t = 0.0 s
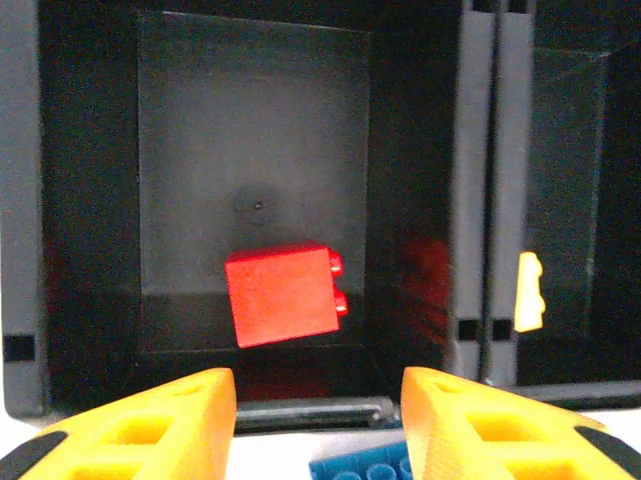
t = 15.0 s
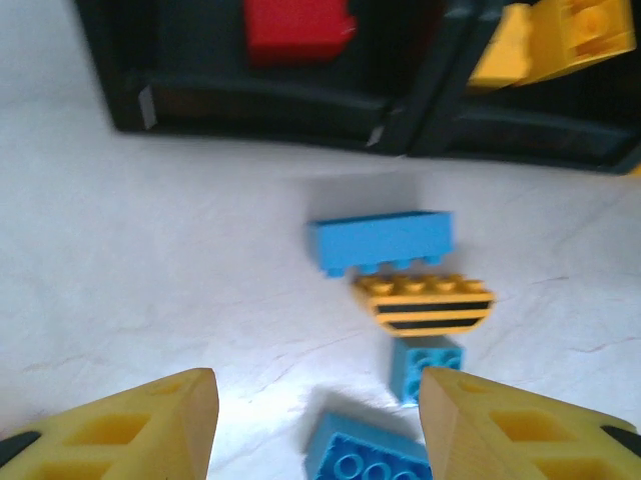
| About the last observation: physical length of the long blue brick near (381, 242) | 6.6 cm |
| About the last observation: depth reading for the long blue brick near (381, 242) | 17.5 cm |
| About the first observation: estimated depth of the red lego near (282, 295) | 14.4 cm |
